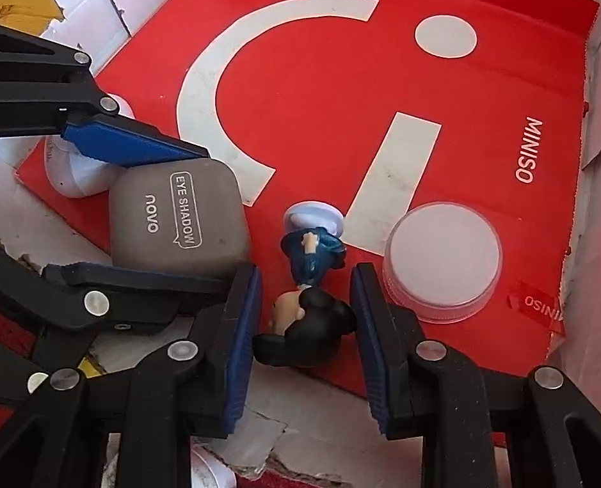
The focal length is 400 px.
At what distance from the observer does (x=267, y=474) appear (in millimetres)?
120

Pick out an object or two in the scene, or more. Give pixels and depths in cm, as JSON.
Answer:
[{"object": "round white lidded jar", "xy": [442, 259], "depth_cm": 11.7}]

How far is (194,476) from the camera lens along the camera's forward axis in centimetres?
9.8

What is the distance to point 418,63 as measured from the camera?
0.545 feet

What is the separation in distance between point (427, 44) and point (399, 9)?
0.031 m

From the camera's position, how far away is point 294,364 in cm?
10.8

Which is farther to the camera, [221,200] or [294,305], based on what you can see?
[221,200]

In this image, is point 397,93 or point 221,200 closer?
point 221,200

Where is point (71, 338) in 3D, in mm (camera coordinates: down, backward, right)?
(27, -87, -58)

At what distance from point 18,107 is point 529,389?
0.159m

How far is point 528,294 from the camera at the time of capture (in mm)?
118

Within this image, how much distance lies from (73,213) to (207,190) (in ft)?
0.245

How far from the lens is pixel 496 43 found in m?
0.160

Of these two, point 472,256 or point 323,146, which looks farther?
point 323,146

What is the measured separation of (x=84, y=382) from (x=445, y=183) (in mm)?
134

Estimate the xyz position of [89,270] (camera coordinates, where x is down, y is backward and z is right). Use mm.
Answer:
(9, -95, -56)

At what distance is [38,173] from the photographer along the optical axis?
171 mm

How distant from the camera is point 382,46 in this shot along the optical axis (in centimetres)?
17.3
